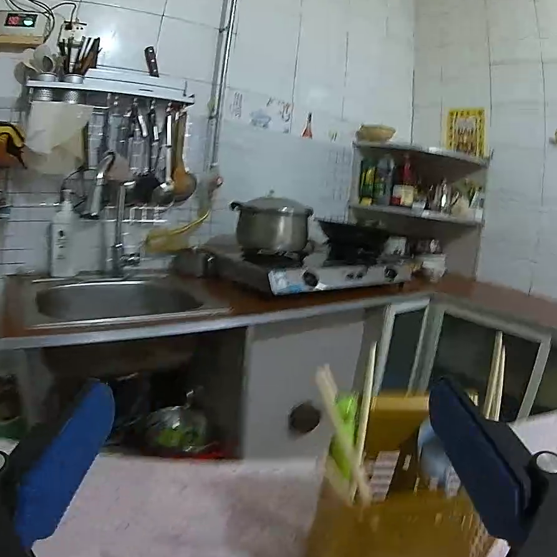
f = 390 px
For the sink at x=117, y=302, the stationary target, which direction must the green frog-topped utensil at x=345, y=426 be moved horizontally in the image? left
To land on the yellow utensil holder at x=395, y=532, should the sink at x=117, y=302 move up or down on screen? down
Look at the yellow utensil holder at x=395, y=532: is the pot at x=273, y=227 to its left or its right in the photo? left
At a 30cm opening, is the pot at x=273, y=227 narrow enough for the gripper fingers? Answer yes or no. Yes
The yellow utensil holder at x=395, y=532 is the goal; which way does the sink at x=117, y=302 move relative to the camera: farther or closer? closer
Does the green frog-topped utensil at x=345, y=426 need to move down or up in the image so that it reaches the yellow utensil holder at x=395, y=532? down
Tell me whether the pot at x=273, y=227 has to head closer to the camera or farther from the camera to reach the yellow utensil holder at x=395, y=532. closer
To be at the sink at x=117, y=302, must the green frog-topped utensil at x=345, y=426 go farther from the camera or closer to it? farther
